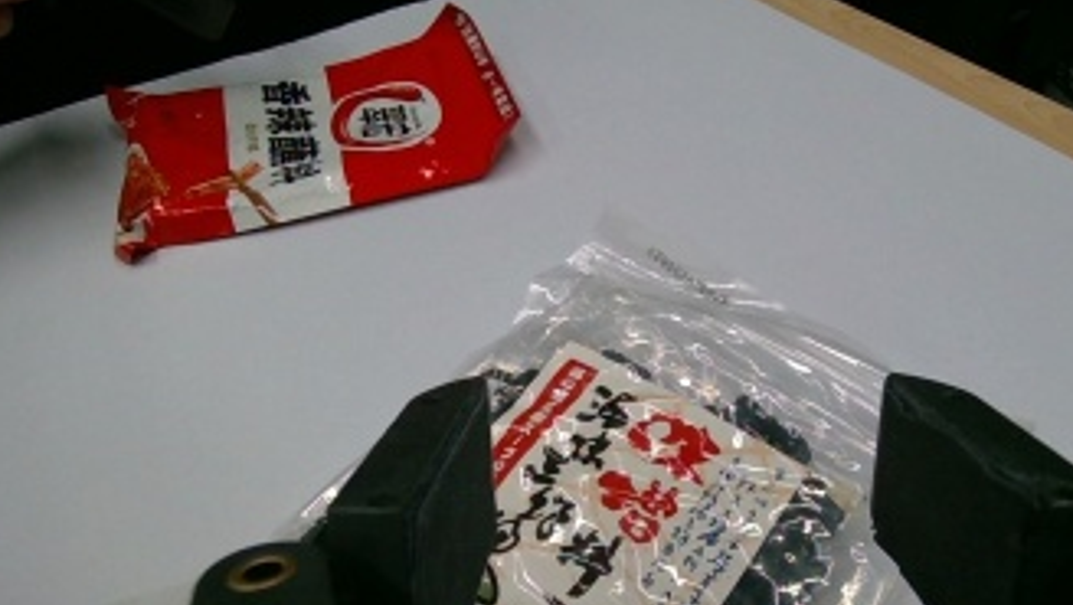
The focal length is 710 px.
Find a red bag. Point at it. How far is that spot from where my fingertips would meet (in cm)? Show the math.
Where the fingertips would meet: pixel (680, 417), depth ≈ 11.2 cm
Red bag: pixel (269, 155), depth ≈ 38.9 cm
Forward = object depth - fingertip depth = 38.9 - 11.2 = 27.7 cm
Right of the fingertips ≈ -20.3 cm
Down from the fingertips ≈ -12.8 cm
Total distance = sqrt(forward^2 + right^2 + down^2) = sqrt(27.7^2 + (-20.3)^2 + (-12.8)^2) = 36.6 cm
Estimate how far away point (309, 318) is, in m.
0.318
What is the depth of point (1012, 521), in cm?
7.1
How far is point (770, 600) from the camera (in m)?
0.209
